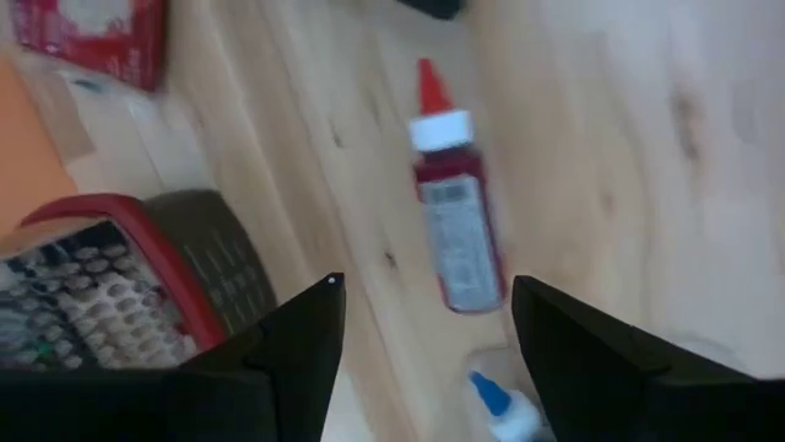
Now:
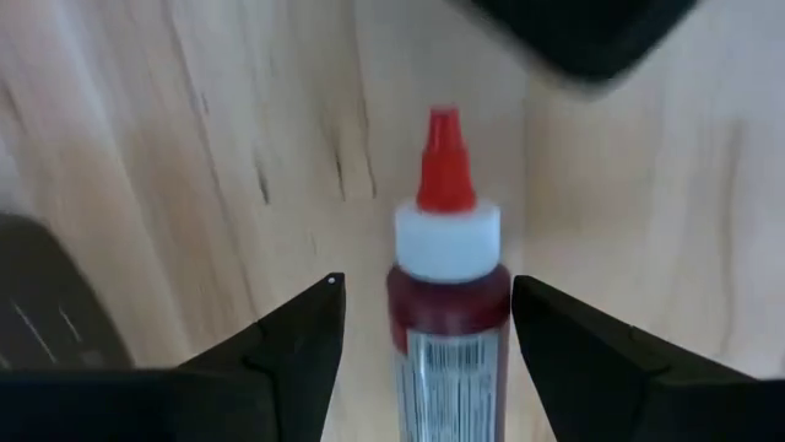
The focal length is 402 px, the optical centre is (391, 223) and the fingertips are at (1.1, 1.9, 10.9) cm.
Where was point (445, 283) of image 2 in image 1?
[441, 148]
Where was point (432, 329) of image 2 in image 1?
[435, 180]
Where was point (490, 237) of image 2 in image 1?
[462, 120]
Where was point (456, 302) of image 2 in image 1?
[448, 159]
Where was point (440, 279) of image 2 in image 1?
[438, 147]
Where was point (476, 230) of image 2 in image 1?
[453, 117]
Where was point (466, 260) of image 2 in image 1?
[451, 134]
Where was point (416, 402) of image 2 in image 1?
[438, 234]
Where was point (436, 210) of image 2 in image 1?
[424, 112]
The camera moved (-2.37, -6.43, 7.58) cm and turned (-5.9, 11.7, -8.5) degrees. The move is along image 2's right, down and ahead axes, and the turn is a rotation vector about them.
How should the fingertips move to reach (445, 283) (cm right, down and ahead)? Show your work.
In image 1: (441, 148)
Lens distortion: small
With the camera's turn undone = (441, 148) rotated by (5.9, -11.7, 8.5) degrees = (373, 107)
Parallax in y = 107 − 283 = -176 px
Pixels from centre = 107 − 223 = -116 px
Depth = (focal length × move down − pixels from centre × move ahead) ÷ parallax = (402 × (-6.43) − (-116) × 7.58) ÷ (-176) = (-2584.86 − (-879.28)) ÷ (-176) = -1705.58 ÷ (-176) = 9.7 cm
Right of the camera = (x − centre x) × depth ÷ focal length = (445 − 391) × 9.7 ÷ 402 = 1.3 cm
Down from the camera = (y − centre y) × depth ÷ focal length = (283 − 223) × 9.7 ÷ 402 = 1.4 cm
Offset = (right, down, depth) − fingertips = (1.3, 1.4, 9.7) − (1.1, 1.9, 10.9) = (0.2, -0.5, -1.2) cm
Between the fingers? yes
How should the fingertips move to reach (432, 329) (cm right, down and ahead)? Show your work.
In image 1: (435, 180)
Lens distortion: small
With the camera's turn undone = (435, 180) rotated by (5.9, -11.7, 8.5) degrees = (362, 139)
Parallax in y = 139 − 329 = -190 px
Pixels from centre = 139 − 223 = -84 px
Depth = (focal length × move down − pixels from centre × move ahead) ÷ parallax = (402 × (-6.43) − (-84) × 7.58) ÷ (-190) = (-2584.86 − (-636.72)) ÷ (-190) = -1948.14 ÷ (-190) = 10.3 cm
Right of the camera = (x − centre x) × depth ÷ focal length = (432 − 391) × 10.3 ÷ 402 = 1.1 cm
Down from the camera = (y − centre y) × depth ÷ focal length = (329 − 223) × 10.3 ÷ 402 = 2.7 cm
Offset = (right, down, depth) − fingertips = (1.1, 2.7, 10.3) − (1.1, 1.9, 10.9) = (0.0, 0.8, -0.6) cm
Between the fingers? yes
